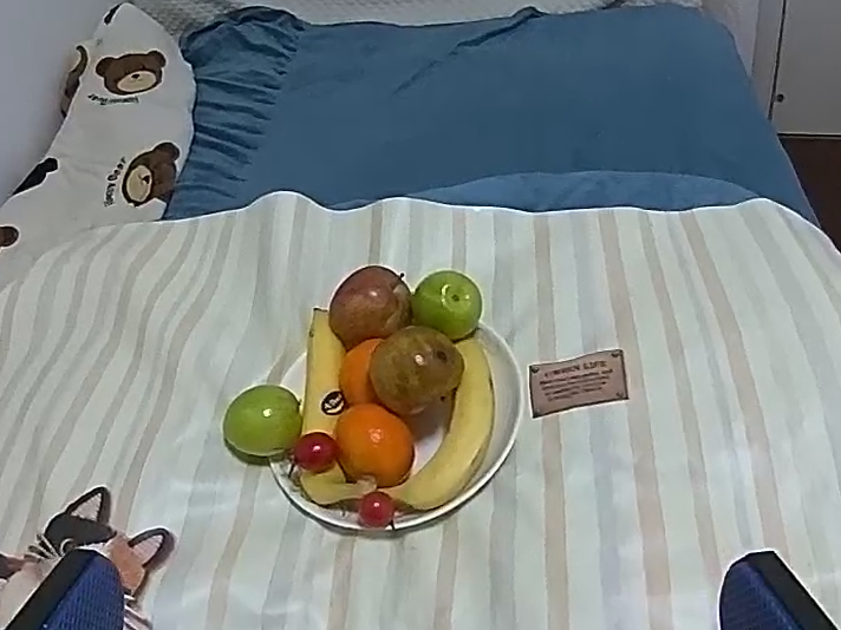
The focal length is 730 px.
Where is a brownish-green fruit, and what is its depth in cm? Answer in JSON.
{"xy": [414, 363], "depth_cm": 47.6}
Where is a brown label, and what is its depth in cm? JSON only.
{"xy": [585, 380], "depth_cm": 51.3}
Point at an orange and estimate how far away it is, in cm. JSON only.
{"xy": [375, 444], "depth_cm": 48.6}
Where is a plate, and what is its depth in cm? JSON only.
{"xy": [513, 401], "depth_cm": 51.9}
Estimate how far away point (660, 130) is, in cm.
122.4
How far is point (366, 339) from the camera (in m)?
0.55
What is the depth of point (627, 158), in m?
1.19
